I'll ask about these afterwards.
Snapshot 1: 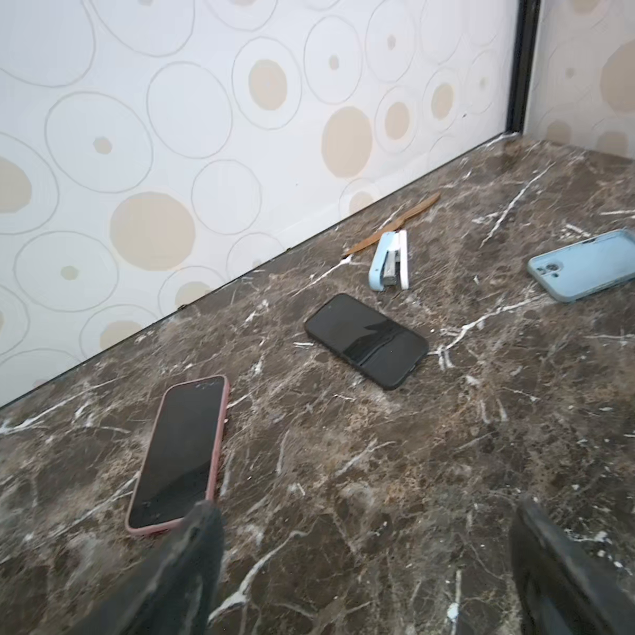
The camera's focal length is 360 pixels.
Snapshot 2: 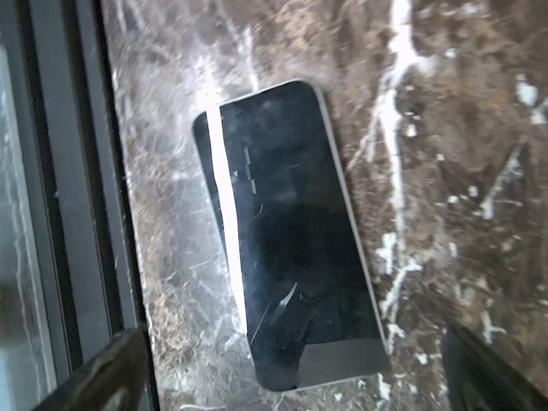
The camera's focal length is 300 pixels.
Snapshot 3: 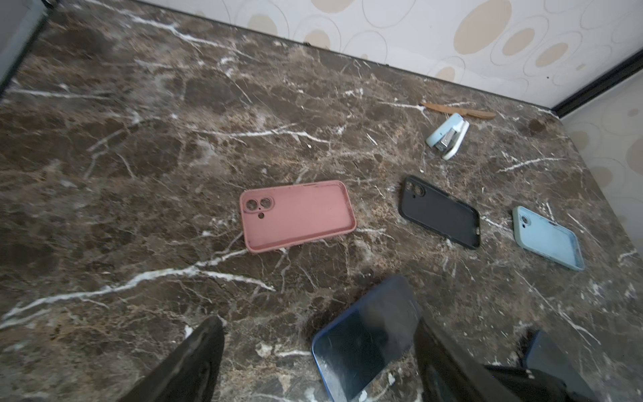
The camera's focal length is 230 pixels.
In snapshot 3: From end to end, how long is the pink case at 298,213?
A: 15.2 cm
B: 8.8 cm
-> A: 15.2 cm
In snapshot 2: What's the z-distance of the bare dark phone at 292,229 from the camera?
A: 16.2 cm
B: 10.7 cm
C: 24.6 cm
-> A: 16.2 cm
